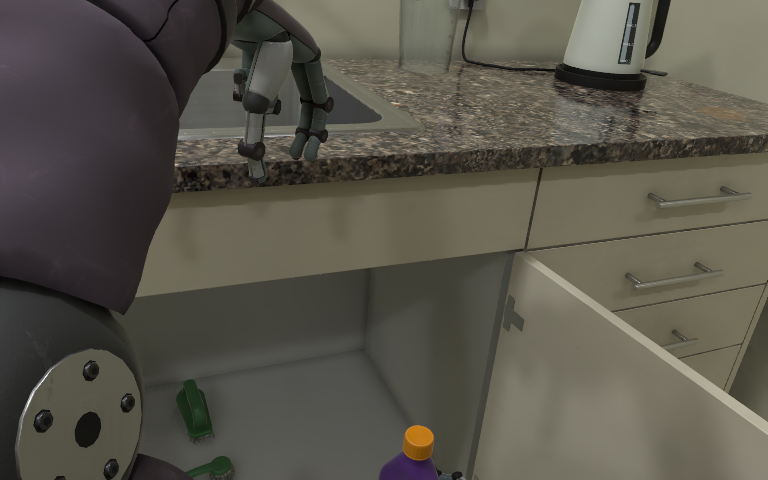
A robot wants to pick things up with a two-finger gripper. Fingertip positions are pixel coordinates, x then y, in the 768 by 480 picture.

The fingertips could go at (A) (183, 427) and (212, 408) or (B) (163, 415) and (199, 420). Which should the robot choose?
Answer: A

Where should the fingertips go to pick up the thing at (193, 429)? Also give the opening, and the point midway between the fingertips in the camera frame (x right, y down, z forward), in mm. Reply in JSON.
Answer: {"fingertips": [[177, 412], [212, 403]], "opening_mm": 71, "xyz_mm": [-400, 356, 1285]}

